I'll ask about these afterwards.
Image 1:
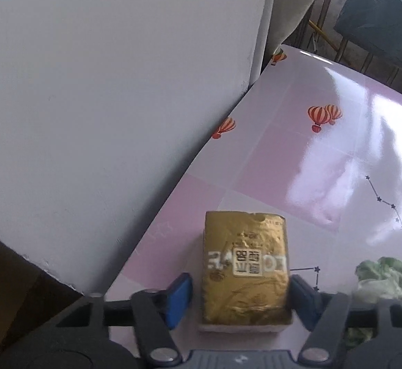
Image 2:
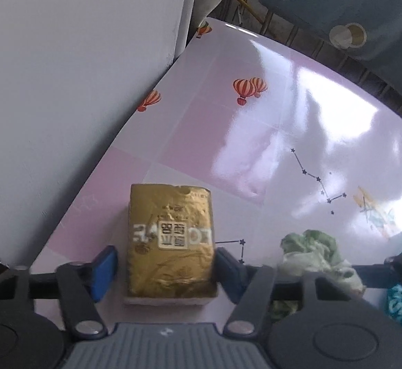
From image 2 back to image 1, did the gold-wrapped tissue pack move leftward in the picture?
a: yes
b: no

b

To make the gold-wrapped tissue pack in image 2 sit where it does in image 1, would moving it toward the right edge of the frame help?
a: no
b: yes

b

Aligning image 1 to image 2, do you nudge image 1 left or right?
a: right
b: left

b

